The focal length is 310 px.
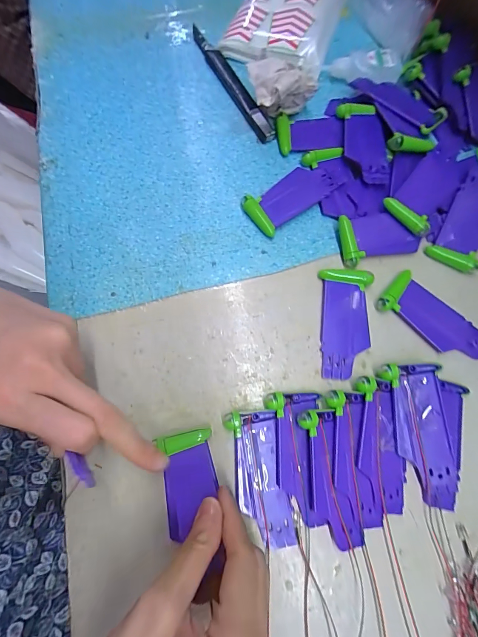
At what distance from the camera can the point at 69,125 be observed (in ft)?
0.992

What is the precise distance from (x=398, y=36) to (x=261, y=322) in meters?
0.349

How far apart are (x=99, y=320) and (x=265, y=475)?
0.174 m

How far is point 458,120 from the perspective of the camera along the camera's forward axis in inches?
11.67

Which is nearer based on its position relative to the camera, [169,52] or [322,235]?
[322,235]

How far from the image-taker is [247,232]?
0.915 ft

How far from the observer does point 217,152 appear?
0.981 ft

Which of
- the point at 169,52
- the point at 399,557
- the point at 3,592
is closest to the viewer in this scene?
the point at 399,557

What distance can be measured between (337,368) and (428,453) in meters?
0.085

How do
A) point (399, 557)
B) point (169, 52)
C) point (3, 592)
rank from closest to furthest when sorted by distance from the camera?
1. point (399, 557)
2. point (3, 592)
3. point (169, 52)

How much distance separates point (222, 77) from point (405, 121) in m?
0.183

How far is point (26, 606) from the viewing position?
0.947 ft

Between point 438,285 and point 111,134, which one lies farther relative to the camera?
point 111,134

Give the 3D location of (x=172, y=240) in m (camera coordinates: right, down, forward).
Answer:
(-0.058, -0.068, 0.274)

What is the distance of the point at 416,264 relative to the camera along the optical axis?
0.273m

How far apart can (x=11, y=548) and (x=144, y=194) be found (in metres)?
0.336

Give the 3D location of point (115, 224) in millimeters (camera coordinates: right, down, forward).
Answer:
(-108, -81, 273)

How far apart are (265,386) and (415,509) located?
134 mm

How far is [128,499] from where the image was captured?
22.1 cm

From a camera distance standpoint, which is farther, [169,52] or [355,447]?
[169,52]

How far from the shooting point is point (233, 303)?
0.262 metres

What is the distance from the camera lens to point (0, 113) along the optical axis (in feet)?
1.347

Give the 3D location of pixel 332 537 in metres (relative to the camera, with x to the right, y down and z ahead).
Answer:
(0.064, 0.150, 0.216)
